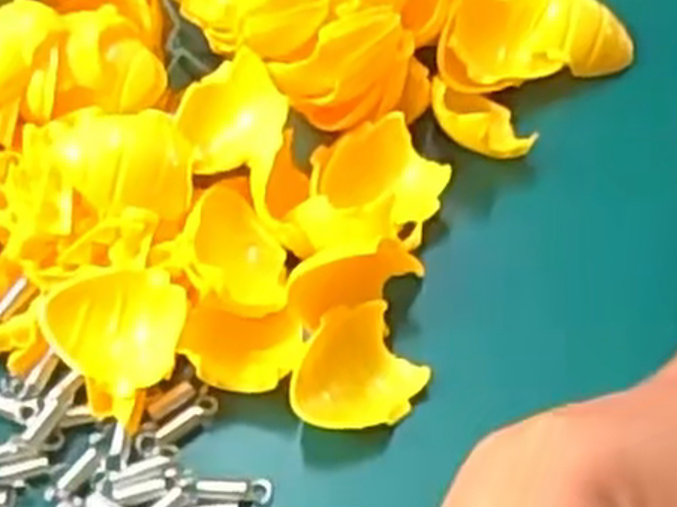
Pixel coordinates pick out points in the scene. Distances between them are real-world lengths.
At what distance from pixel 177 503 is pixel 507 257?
0.161 metres

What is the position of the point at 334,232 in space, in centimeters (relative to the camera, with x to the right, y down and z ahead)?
(-0.1, -0.7, 35.9)

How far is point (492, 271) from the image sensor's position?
419 millimetres

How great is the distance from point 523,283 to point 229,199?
124 millimetres

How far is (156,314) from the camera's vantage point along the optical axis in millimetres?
350

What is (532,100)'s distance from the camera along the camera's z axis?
42.5 centimetres

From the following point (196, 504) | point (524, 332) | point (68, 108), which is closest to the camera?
point (196, 504)

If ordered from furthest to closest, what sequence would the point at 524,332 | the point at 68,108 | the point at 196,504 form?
the point at 524,332
the point at 68,108
the point at 196,504

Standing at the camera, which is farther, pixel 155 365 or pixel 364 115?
pixel 364 115

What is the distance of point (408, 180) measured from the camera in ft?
1.275

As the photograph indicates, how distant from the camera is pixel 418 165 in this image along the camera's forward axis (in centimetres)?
39.0

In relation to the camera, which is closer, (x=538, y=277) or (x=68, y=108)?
(x=68, y=108)

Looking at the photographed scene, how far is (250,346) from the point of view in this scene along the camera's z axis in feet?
1.215

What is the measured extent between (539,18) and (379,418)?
17.4cm

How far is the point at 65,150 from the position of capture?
367 mm

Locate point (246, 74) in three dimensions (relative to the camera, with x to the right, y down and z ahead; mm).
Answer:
(-32, -61, 382)

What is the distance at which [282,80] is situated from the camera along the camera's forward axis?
0.385m

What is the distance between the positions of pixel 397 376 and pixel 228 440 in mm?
58

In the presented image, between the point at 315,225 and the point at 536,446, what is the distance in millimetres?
146

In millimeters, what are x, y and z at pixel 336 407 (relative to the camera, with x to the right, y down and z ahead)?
(-1, 48, 348)

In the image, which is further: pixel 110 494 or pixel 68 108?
pixel 68 108

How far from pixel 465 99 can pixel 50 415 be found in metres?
0.189

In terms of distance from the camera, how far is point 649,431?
0.783 feet
